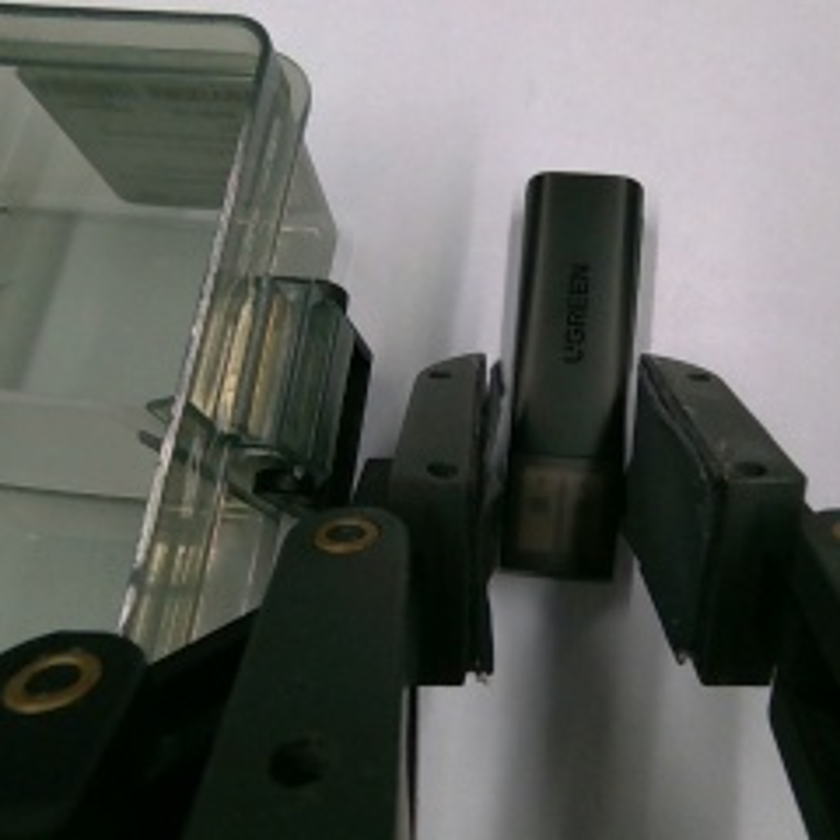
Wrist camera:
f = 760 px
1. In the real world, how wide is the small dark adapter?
around 1.7 centimetres
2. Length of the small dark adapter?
around 5.5 centimetres
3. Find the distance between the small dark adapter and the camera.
around 10.1 centimetres
